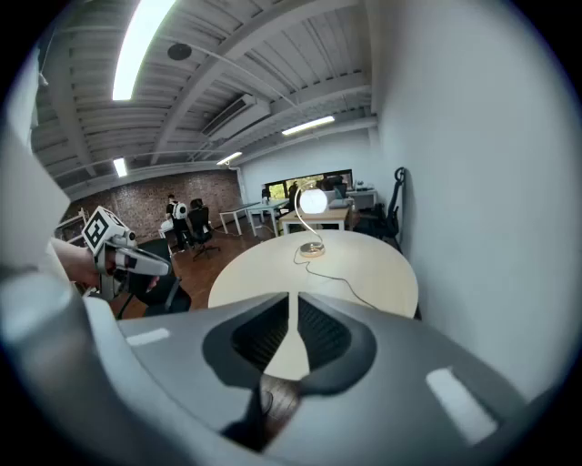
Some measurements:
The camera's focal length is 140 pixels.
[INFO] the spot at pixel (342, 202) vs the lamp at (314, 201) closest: lamp at (314, 201)
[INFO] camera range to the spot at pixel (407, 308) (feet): 1.1
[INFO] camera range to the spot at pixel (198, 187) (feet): 15.7
